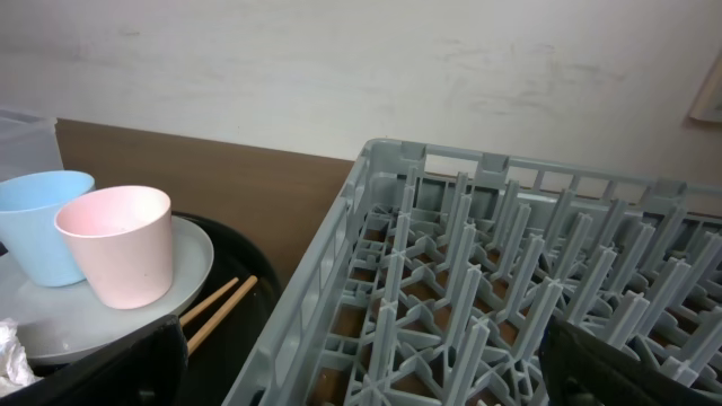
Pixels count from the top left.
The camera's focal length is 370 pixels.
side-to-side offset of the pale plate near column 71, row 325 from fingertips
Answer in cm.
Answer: It's 23.2cm left.
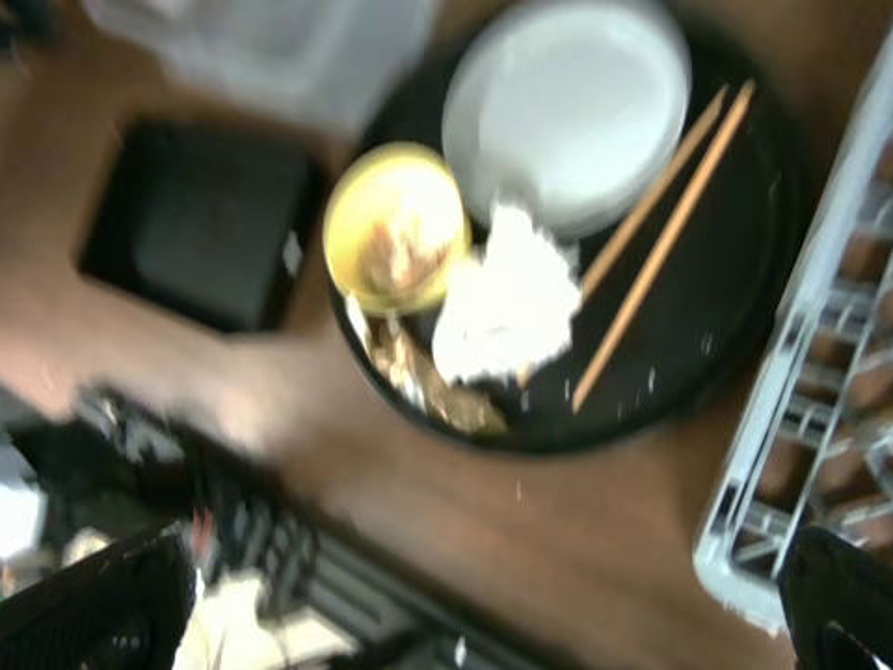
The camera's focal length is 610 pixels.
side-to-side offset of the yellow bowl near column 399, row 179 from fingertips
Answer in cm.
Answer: It's 6.7cm left.
